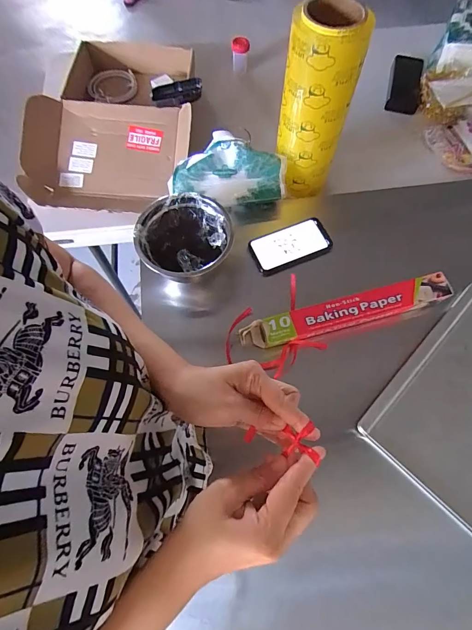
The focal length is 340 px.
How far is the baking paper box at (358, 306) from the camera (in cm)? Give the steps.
Edges: (239, 338), (451, 286)
Actual size ≈ 35.1 cm
Apparent size = √((451 − 239)² + (338 − 286)²) = 218 px
Distance = focal length × actual size / apparent size = 340 × 35.1 / 218 = 54.7 cm
